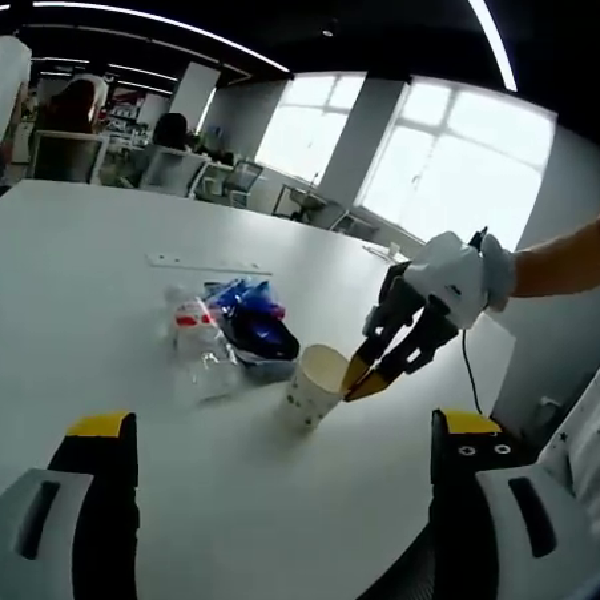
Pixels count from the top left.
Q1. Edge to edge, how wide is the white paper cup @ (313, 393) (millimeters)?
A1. Looks like 51 mm.

